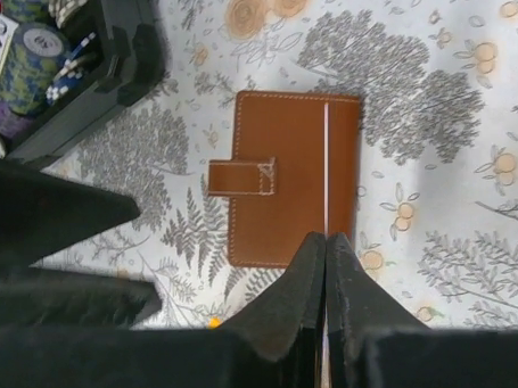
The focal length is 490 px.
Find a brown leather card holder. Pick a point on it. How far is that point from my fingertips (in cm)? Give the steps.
Where the fingertips would meet: pixel (326, 243), depth: about 14.9 cm
Brown leather card holder: pixel (286, 180), depth: about 28.8 cm
Forward = object depth - fingertip depth = 28.8 - 14.9 = 13.9 cm
Right of the fingertips: about -2.4 cm
Down from the fingertips: about -2.0 cm
Distance = sqrt(forward^2 + right^2 + down^2) = sqrt(13.9^2 + (-2.4)^2 + (-2.0)^2) = 14.2 cm
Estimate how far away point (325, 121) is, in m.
0.289
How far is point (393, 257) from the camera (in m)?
0.286
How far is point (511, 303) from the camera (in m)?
0.249
